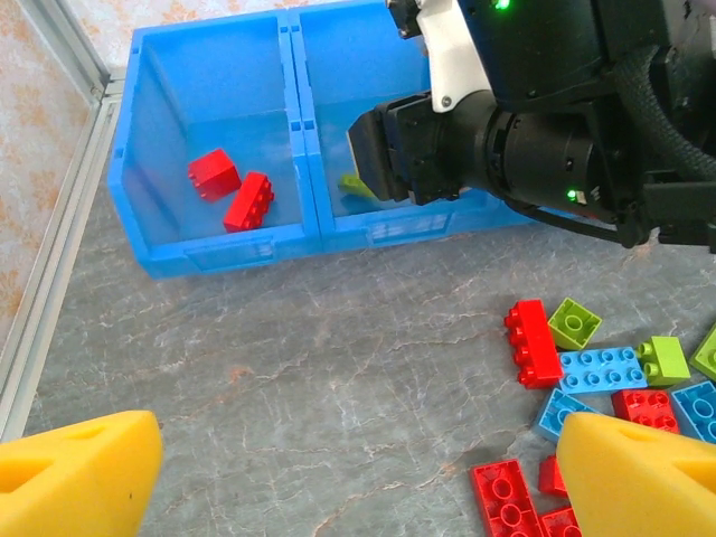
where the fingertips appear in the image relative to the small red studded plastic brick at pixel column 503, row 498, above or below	above
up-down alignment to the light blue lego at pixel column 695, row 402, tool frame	15.1 cm down
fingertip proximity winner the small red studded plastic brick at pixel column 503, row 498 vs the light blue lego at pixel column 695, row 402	small red studded plastic brick
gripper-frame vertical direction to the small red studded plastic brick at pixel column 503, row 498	down
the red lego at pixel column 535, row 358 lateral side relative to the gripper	right
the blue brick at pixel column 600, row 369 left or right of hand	right
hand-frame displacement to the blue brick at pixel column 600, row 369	18.4 cm right / 14.1 cm down / 20.0 cm forward
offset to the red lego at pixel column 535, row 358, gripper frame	13.2 cm right / 13.0 cm down / 19.8 cm forward
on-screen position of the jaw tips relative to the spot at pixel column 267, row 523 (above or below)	above
